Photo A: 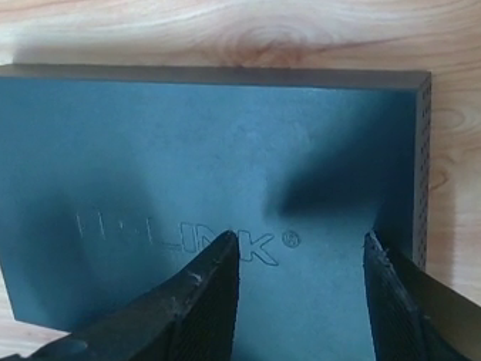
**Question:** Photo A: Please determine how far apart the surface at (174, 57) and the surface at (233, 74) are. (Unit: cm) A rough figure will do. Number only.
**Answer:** 3

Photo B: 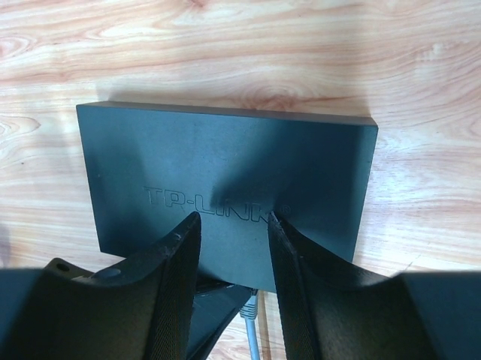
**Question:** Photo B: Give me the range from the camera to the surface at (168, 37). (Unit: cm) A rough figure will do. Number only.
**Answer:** 16

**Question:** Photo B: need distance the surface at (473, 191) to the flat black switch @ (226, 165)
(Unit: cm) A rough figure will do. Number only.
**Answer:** 12

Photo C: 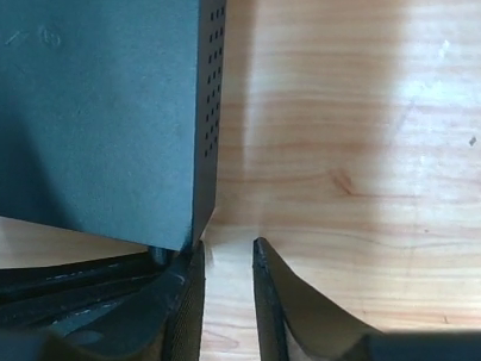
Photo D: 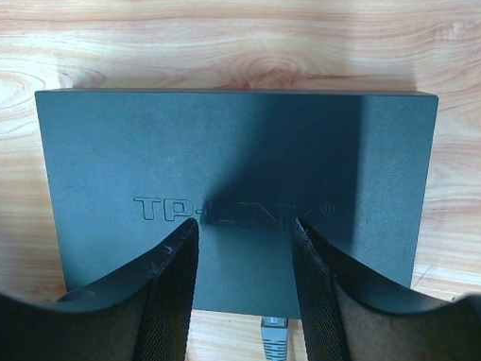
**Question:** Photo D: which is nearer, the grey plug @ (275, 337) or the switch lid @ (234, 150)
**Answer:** switch lid

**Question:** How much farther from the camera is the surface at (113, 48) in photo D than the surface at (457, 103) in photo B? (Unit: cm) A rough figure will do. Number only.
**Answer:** 4

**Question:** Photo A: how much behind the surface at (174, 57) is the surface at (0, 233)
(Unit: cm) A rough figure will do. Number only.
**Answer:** 3

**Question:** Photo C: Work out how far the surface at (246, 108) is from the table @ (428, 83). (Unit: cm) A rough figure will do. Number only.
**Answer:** 5

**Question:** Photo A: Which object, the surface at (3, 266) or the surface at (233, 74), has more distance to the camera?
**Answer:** surface at (3, 266)

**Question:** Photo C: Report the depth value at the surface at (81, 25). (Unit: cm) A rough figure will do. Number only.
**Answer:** 10

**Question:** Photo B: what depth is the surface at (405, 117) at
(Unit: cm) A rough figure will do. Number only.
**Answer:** 14

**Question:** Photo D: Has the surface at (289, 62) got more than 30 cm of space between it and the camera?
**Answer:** nope

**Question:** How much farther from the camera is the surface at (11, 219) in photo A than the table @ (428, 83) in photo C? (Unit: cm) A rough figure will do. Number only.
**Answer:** 9

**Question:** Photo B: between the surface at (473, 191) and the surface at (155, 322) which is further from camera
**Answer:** surface at (473, 191)

